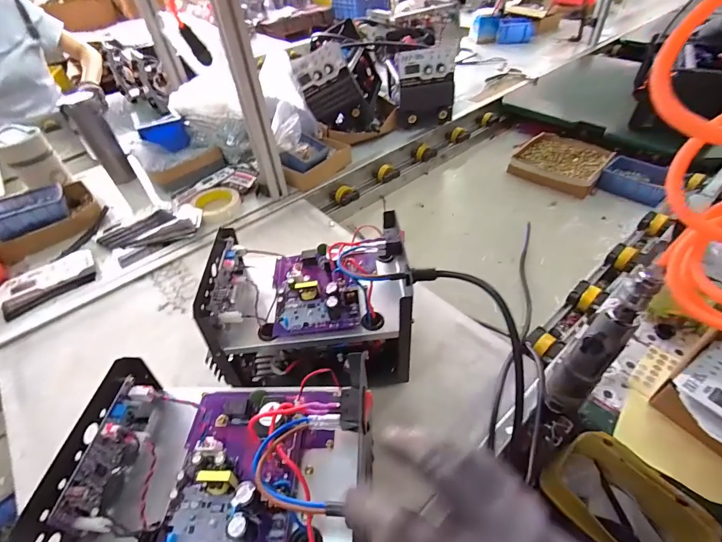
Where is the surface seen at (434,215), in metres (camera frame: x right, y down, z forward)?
(0.180, -0.135, 0.882)

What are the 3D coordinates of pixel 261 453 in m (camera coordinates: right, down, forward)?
(-0.075, 0.139, 0.277)

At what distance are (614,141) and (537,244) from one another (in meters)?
0.51

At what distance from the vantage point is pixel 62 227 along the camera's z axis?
2.523 ft

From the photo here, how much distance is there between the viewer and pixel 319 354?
0.49 meters

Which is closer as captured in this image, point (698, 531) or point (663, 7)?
point (698, 531)

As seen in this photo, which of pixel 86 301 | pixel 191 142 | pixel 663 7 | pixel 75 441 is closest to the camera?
pixel 75 441

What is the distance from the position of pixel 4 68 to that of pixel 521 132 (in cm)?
179.6

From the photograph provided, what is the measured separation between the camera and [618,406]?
1.469ft

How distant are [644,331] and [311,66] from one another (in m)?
0.86

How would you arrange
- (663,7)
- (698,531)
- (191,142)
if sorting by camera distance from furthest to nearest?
(663,7) → (191,142) → (698,531)

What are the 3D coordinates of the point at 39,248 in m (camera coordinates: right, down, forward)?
(-0.653, -0.045, 0.747)

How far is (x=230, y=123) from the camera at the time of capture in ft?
2.90

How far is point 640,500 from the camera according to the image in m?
0.45

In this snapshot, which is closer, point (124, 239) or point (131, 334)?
point (131, 334)

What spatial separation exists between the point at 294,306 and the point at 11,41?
1650 millimetres

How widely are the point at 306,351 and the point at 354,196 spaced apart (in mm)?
492

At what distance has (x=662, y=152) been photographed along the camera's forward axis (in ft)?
3.12

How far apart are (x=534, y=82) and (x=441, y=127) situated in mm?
462

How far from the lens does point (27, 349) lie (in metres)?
0.59

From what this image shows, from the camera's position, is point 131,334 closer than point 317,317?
No

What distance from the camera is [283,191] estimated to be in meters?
0.83

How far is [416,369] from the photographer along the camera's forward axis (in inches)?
20.33
